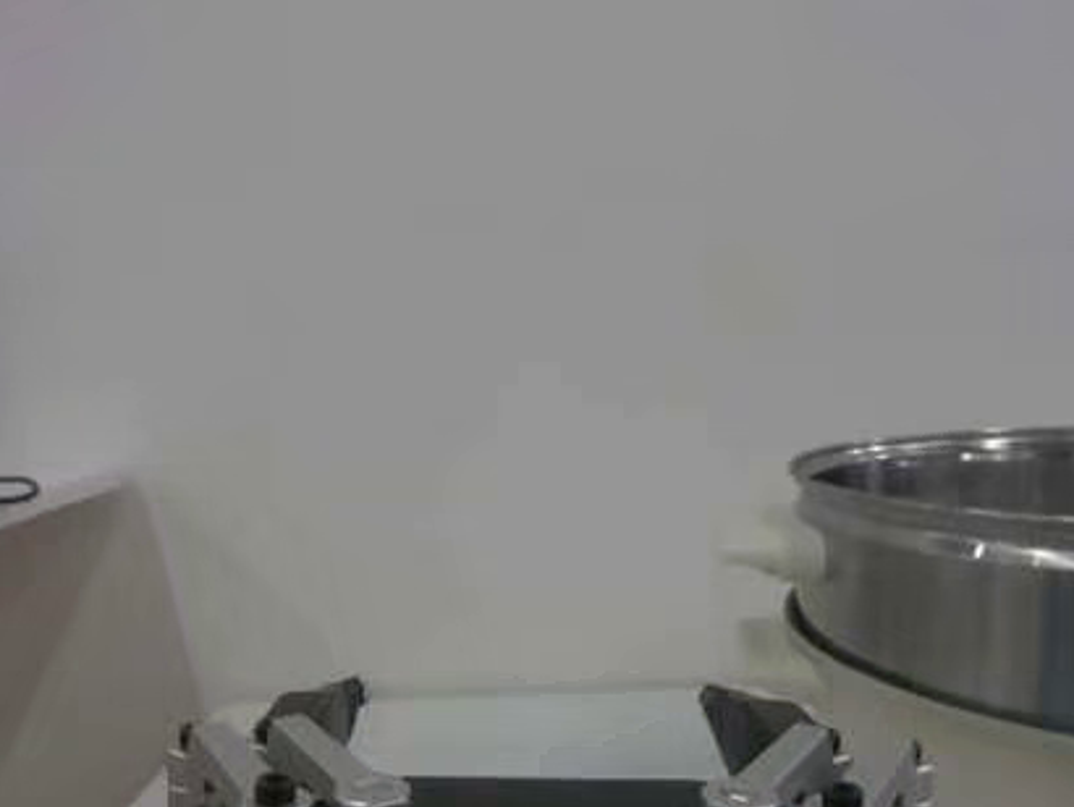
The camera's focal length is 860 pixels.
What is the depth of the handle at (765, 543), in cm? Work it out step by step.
True size ≈ 4.2 cm
Edge pixels: (726, 543), (823, 543)
Size in the image = 823 − 726 = 97 px
Depth = focal length × true size / size in the image = 860 × 4.2 / 97 = 37.2 cm
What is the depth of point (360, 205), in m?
0.669
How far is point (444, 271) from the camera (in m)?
0.671
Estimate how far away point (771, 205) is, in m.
0.646
